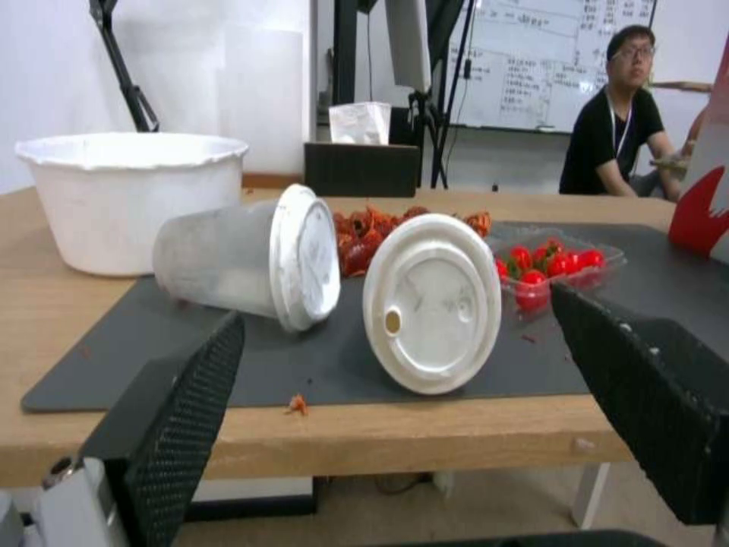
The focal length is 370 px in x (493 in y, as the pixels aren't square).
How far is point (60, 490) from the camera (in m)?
0.065
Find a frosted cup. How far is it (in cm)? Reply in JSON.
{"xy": [262, 259], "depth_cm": 26.7}
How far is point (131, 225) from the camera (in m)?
0.360
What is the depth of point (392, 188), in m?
0.753
